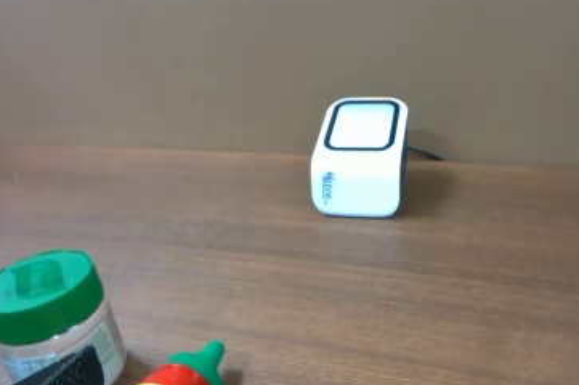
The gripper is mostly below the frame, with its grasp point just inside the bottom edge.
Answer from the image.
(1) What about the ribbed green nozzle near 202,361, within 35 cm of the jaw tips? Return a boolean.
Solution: True
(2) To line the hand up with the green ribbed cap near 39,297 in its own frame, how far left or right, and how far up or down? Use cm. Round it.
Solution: 18 to the left, 11 down
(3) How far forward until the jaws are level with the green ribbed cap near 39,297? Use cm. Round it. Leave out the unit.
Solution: 17
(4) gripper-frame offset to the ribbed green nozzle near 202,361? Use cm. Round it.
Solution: 9 to the left, 15 down, 17 forward
